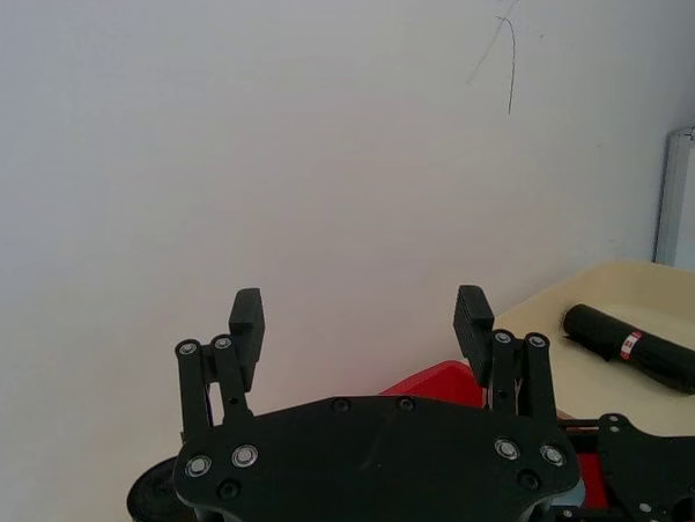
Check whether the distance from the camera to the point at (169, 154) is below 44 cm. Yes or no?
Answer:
yes
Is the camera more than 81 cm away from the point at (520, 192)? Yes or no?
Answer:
no
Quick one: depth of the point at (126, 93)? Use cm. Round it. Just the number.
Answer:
32
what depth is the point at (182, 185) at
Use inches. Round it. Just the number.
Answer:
14
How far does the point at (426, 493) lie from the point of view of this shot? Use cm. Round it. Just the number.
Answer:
10
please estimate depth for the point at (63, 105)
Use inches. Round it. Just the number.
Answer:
12
